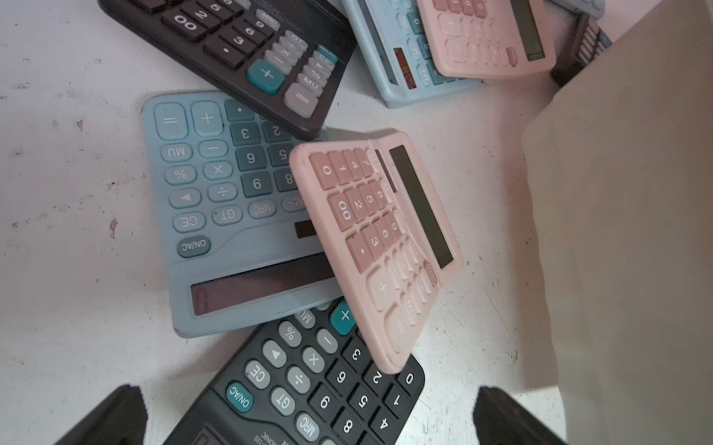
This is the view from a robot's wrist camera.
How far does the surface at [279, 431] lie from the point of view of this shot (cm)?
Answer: About 17.6 cm
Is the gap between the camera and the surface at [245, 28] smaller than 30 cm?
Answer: Yes
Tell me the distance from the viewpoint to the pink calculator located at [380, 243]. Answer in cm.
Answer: About 18.5 cm
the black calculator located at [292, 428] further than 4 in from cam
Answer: Yes
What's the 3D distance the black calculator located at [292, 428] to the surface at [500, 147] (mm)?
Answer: About 291 mm
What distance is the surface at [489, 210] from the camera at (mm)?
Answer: About 301 mm
